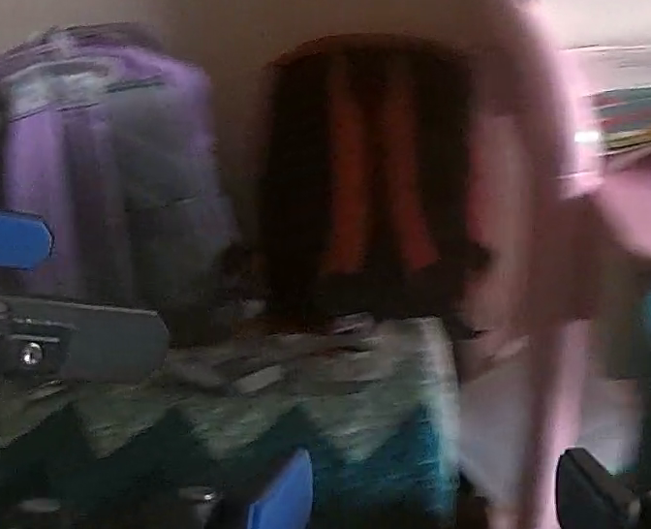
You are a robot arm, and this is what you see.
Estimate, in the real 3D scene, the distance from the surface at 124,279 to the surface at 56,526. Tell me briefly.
roughly 69.6 cm
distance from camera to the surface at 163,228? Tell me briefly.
80.0 cm from the camera.
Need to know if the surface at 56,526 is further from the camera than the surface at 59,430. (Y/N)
N
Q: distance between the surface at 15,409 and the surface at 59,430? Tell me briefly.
Roughly 9.1 cm.
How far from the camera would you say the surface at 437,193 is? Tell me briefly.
Somewhere near 83.2 cm.
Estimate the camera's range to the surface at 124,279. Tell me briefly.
Around 75.5 cm.
